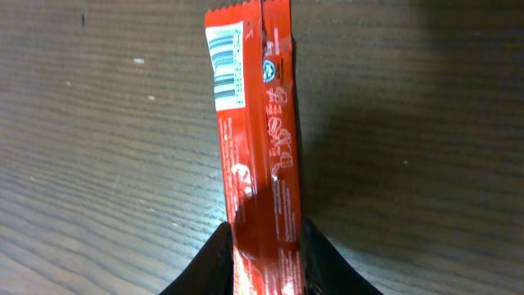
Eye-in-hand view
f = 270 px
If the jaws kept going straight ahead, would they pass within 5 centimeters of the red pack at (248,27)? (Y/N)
N
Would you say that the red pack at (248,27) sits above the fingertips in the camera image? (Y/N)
Y
